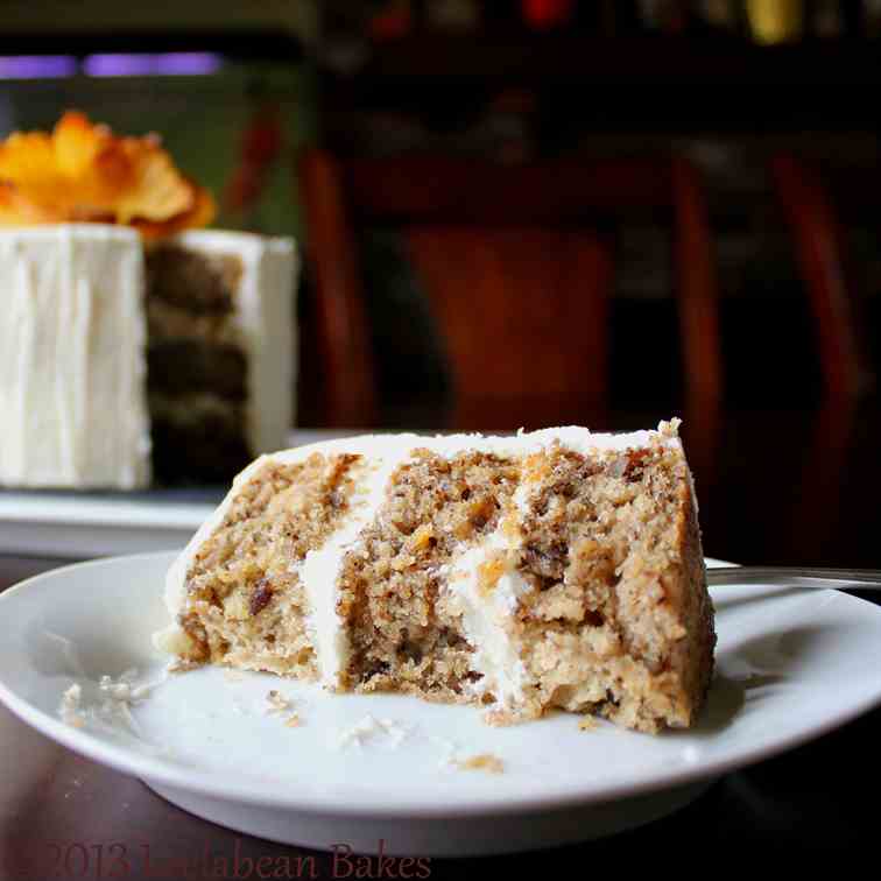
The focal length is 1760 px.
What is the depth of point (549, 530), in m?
0.745
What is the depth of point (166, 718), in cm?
70.1
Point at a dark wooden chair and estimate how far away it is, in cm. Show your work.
Location: (502, 279)
Edge pixels: (307, 258), (716, 293)
Size in the image = √((716 − 307)² + (293 − 258)²) = 410 px
Actual size ≈ 43.0 cm
Distance from the camera = focal length × actual size ÷ size in the image = 1760 × 43.0 ÷ 410 = 184.6 cm
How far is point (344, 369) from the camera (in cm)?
180.9
